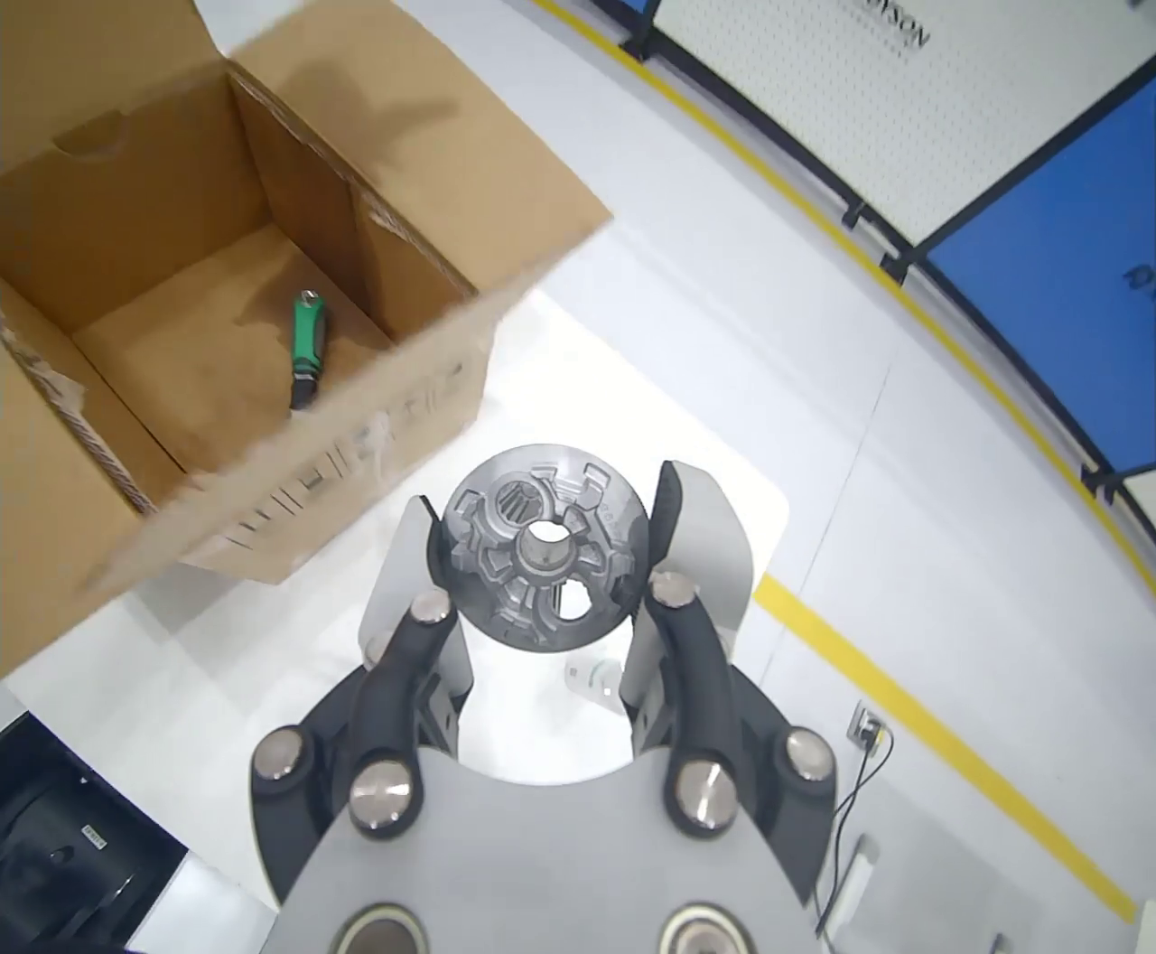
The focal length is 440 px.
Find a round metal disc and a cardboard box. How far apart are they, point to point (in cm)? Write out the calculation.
Round metal disc: pixel (508, 571), depth ≈ 10.9 cm
Cardboard box: pixel (178, 190), depth ≈ 34.3 cm
Difference across the image ≈ 41.6 cm
Depth difference = 34.3 - 10.9 = 23.4 cm
Distance = √(difference across the image² + depth difference²) = √(41.6² + 23.4²) = 47.7 cm
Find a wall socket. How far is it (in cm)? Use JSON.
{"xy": [864, 726], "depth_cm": 119.9}
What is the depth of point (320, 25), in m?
0.303
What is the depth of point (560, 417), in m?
0.470
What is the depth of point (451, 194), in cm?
30.0
